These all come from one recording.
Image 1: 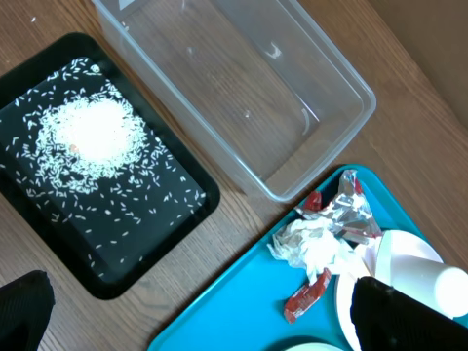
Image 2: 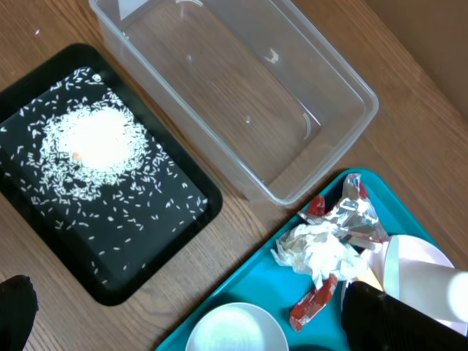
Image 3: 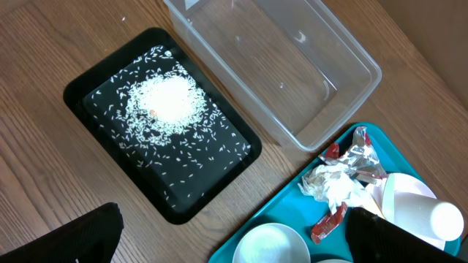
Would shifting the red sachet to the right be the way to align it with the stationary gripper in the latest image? nope
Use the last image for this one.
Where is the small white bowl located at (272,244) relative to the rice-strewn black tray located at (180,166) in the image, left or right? right
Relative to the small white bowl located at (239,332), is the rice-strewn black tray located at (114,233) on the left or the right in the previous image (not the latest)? left
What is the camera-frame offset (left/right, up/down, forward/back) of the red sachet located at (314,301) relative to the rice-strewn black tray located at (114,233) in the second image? 0.250 m right; 0.089 m down; 0.012 m forward
